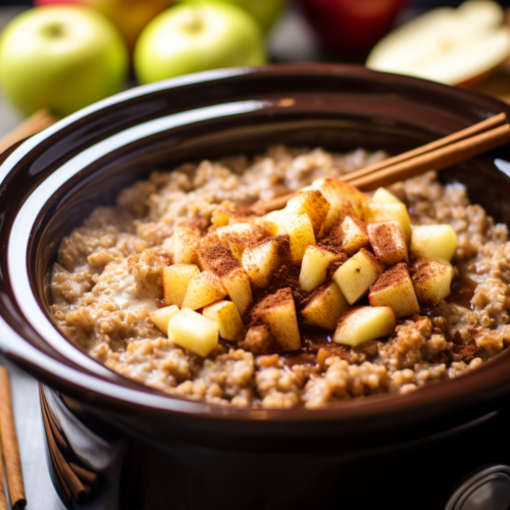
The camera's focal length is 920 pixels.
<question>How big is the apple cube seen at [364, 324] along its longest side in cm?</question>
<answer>2 cm</answer>
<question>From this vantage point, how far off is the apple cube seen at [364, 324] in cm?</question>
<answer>33 cm</answer>
